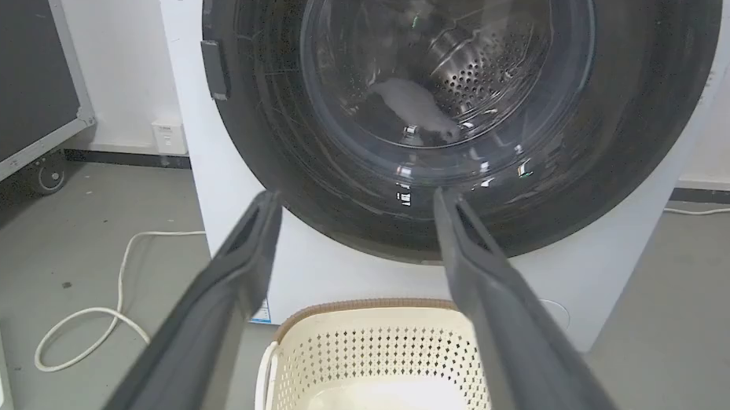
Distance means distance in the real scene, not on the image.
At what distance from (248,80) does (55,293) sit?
69.1 cm

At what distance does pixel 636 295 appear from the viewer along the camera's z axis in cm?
78.5

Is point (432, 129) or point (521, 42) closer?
point (521, 42)

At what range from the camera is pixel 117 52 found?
100.6 centimetres

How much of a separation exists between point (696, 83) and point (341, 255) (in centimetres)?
45.5

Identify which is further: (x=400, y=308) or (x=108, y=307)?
(x=108, y=307)

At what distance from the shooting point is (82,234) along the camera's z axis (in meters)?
0.93

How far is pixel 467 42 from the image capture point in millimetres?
433

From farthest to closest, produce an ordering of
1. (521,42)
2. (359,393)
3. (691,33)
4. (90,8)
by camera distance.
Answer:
1. (90,8)
2. (359,393)
3. (521,42)
4. (691,33)

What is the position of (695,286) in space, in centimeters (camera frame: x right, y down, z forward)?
(70.5, 17.5, 80.6)

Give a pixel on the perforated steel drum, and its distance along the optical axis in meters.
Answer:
(483,60), 0.440 meters

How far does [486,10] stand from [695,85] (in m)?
0.21

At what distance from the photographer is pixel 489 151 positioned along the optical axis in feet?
1.58

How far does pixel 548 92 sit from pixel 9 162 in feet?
3.74

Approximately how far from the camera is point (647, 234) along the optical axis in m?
0.50

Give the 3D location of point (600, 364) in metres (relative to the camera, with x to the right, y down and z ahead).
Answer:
(0.399, 0.270, 0.658)

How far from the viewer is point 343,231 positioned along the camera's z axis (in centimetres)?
49.8

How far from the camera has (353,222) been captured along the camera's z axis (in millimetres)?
490
